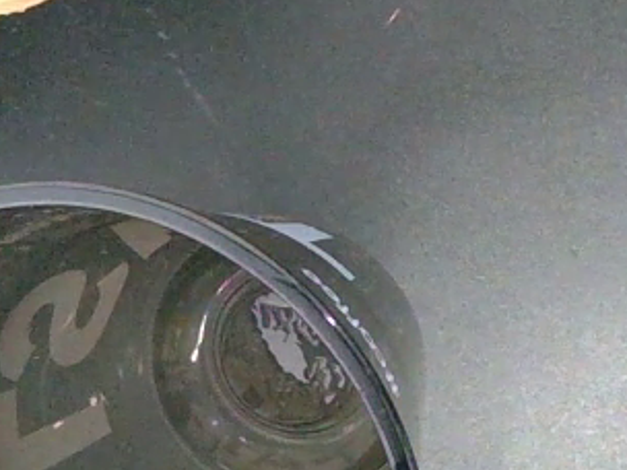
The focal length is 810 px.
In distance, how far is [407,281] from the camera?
0.247 meters

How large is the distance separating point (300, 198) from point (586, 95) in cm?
9.1

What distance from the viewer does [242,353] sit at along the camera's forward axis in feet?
0.622

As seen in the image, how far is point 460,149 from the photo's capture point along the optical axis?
0.241 m

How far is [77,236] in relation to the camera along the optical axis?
5.69 inches

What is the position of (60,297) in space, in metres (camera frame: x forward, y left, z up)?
(0.156, 0.046, -0.012)

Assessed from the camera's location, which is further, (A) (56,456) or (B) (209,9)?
(B) (209,9)

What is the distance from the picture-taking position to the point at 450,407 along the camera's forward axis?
0.809 ft

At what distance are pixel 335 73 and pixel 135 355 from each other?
11.2 cm

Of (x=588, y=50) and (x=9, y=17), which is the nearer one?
(x=588, y=50)

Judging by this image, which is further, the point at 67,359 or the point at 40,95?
the point at 40,95

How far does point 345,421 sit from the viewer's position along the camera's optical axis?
187mm

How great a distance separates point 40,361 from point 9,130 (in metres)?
0.133

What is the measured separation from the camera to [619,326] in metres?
0.235

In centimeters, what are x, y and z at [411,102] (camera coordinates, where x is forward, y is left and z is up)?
(24.3, -3.0, 4.0)

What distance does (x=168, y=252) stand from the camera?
172 mm

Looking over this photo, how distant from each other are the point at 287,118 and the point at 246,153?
0.055 ft
